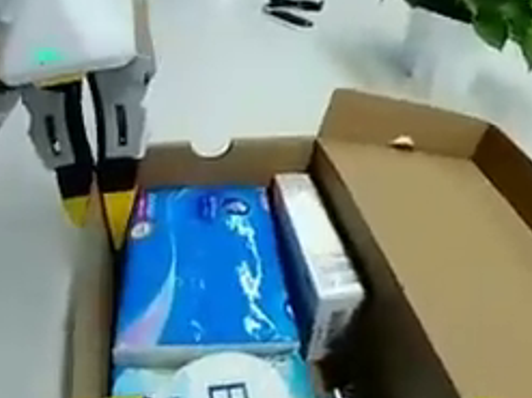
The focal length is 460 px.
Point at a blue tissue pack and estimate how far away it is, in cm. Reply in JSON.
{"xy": [203, 289], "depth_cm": 24.0}
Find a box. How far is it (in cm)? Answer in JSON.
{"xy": [505, 300], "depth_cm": 23.6}
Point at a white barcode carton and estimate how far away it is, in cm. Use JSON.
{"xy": [328, 289], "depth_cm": 24.3}
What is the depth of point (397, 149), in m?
0.352
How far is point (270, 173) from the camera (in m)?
0.326
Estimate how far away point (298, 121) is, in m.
0.545
